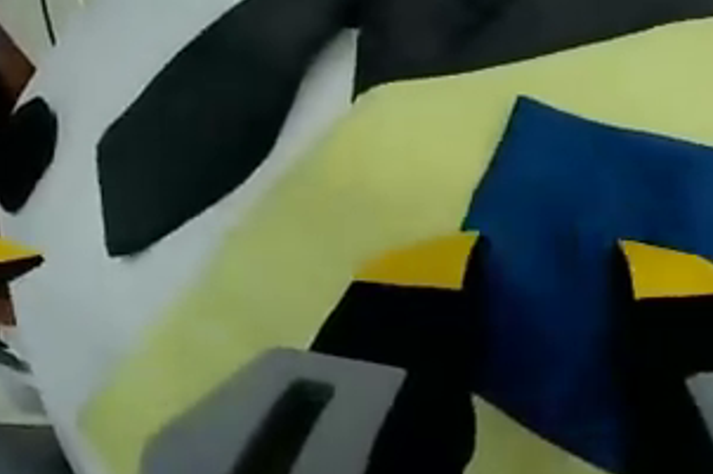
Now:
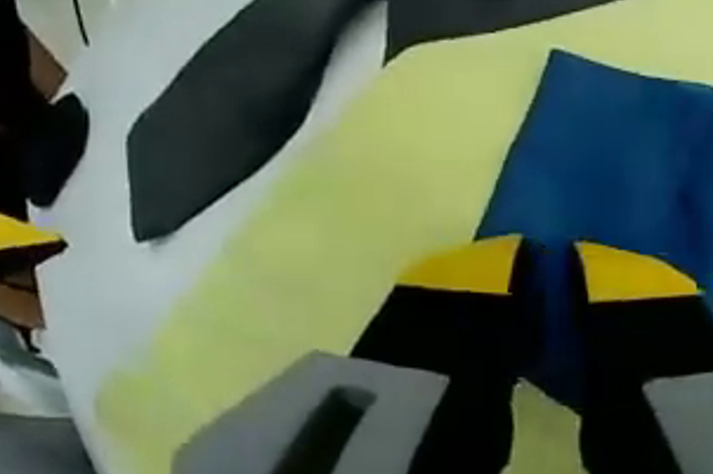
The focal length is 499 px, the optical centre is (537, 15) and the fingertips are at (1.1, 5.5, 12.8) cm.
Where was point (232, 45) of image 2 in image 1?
[202, 62]
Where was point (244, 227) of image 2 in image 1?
[217, 251]
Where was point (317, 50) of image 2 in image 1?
[287, 75]
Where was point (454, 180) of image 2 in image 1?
[421, 220]
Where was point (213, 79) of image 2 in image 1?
[183, 95]
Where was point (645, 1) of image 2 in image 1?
[611, 48]
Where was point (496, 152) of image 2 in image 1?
[461, 197]
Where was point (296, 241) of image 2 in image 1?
[268, 268]
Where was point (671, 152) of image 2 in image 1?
[634, 203]
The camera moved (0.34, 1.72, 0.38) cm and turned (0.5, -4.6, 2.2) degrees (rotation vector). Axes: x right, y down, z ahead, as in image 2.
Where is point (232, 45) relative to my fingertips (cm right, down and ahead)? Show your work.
In image 1: (202, 62)
Lens distortion: too large to triangulate
Depth by eye ≈ 22.3 cm
Right of the camera ≈ -15.8 cm
Down from the camera ≈ 1.6 cm
Offset = (right, down, depth) − fingertips = (-15.8, 1.6, 22.3) − (1.1, 5.5, 12.8) = (-16.9, -3.9, 9.5) cm
Between the fingers? no
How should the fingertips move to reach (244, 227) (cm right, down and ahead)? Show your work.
In image 1: (217, 251)
Lens distortion: too large to triangulate
Depth by eye ≈ 16.1 cm
Right of the camera ≈ -11.7 cm
Down from the camera ≈ 8.5 cm
Offset = (right, down, depth) − fingertips = (-11.7, 8.5, 16.1) − (1.1, 5.5, 12.8) = (-12.8, 3.0, 3.3) cm
Between the fingers? no
